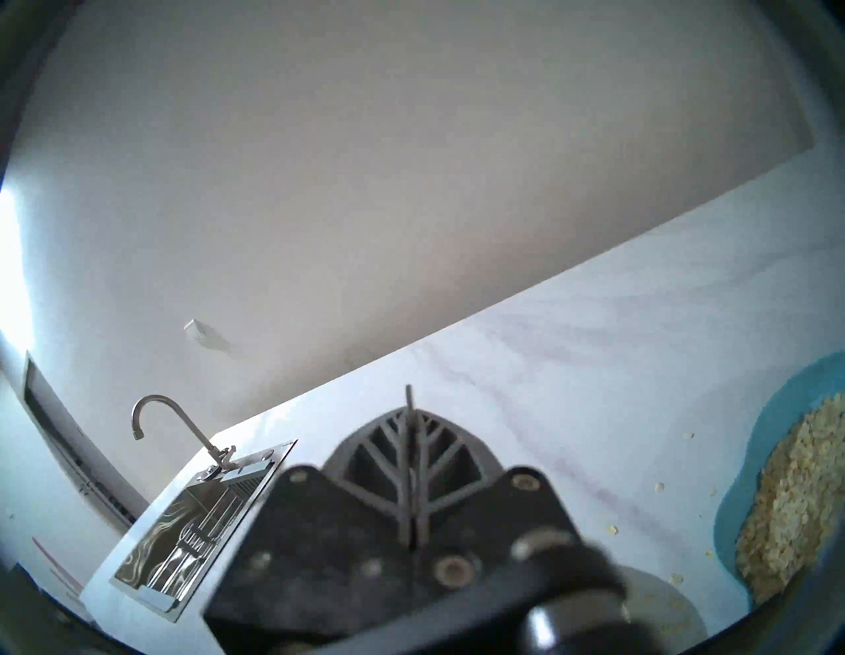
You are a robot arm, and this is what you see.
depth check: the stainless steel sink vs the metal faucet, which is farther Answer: The metal faucet.
